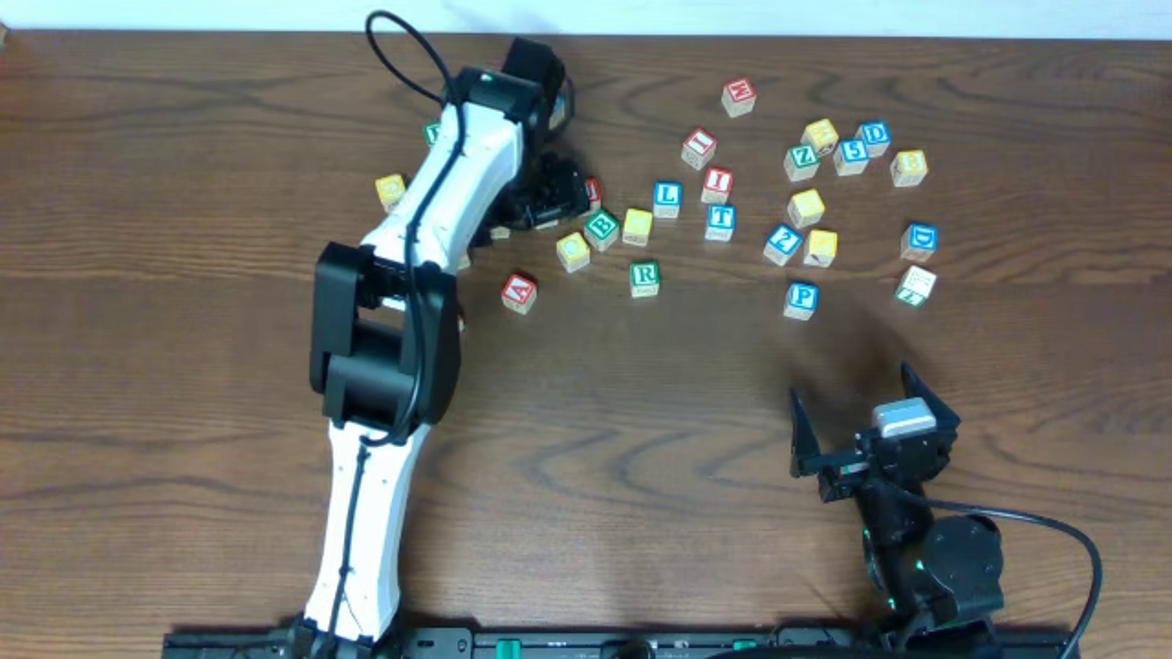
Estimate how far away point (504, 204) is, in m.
0.832
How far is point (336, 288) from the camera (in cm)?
55.5
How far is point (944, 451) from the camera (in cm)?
69.6
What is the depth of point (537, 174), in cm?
80.6
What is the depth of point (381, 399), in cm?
58.6
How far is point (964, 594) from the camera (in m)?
0.585
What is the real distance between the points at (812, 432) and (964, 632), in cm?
19.1
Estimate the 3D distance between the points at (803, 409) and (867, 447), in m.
0.065
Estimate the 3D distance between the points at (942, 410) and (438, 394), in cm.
42.5
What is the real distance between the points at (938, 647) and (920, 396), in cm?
20.7
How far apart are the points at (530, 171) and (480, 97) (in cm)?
11.9
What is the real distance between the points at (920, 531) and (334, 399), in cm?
43.6
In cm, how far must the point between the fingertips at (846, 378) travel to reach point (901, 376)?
4.9
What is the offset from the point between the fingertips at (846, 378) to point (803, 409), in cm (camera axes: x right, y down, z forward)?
-4.7, 2.6, -2.4
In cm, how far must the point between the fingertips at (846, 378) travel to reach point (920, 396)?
6.6
